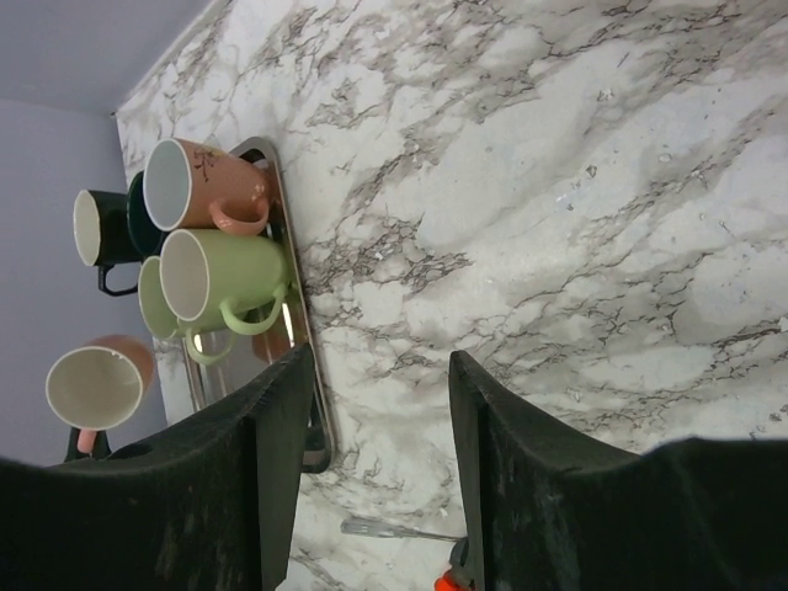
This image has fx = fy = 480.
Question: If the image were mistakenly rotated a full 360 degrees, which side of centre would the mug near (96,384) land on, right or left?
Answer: left

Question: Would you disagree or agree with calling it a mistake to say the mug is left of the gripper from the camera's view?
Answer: disagree

